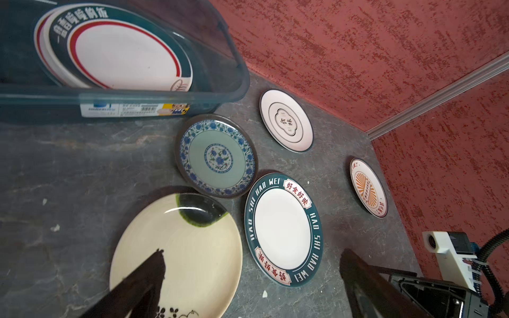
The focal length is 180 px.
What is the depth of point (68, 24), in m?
0.249
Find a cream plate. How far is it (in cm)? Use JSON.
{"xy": [186, 225], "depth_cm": 24.6}
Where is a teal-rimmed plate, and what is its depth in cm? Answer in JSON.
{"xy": [281, 219], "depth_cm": 33.9}
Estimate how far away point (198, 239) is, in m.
0.247
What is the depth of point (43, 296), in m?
0.161
